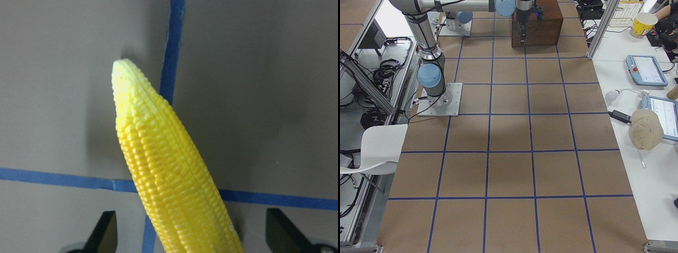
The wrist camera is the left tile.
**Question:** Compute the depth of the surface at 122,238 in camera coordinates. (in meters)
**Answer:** 0.206

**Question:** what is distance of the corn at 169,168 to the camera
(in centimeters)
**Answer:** 14.7

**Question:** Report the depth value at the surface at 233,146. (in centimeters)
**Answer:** 18.8

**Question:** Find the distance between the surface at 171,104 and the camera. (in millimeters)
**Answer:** 179

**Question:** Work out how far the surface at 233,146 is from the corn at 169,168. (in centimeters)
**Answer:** 6.4

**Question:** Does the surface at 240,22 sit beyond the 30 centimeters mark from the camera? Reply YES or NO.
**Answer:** NO

